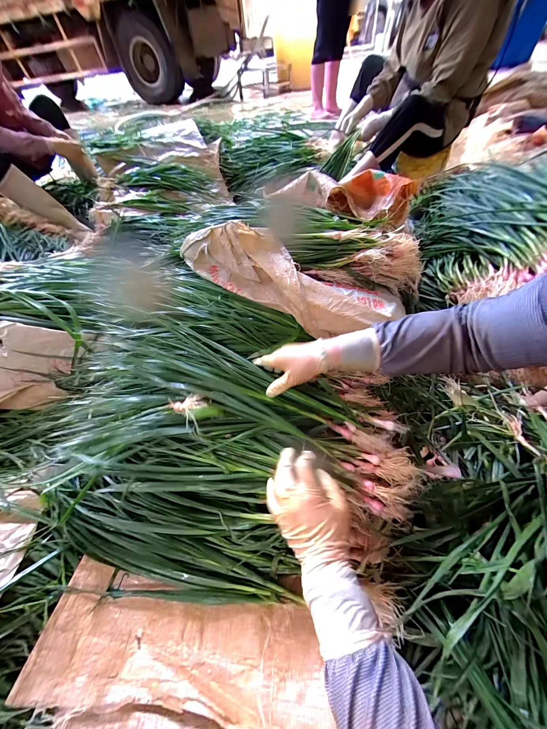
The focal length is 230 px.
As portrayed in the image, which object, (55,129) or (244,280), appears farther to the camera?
(55,129)

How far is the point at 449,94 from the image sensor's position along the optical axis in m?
1.075

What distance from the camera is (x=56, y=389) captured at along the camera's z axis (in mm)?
589

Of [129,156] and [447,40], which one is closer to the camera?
[447,40]

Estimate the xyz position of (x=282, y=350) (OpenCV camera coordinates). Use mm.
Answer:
(16, -24, 394)

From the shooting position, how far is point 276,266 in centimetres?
41.4

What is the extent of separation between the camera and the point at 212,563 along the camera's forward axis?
42.3cm

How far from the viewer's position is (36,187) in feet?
3.778

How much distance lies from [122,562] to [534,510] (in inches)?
27.11

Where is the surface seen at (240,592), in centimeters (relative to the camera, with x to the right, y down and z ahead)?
(-5.7, 39.0, 40.2)

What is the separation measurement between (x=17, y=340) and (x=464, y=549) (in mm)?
958

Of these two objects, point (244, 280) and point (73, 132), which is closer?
point (244, 280)

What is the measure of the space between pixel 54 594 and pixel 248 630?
33.8 centimetres

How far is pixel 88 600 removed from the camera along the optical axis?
40.7 cm

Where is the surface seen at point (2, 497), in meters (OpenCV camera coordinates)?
(-0.555, 0.273, 0.481)

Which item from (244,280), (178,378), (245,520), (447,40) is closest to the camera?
(245,520)

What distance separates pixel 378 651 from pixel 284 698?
0.265m

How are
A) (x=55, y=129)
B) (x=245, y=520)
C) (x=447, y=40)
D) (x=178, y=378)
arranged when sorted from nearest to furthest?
(x=245, y=520) → (x=178, y=378) → (x=447, y=40) → (x=55, y=129)

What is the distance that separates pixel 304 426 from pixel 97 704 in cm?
50.1

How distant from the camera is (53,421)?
22.57 inches

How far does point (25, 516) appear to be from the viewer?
0.460 m

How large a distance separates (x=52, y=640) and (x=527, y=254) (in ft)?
3.756

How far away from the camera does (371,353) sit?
334mm
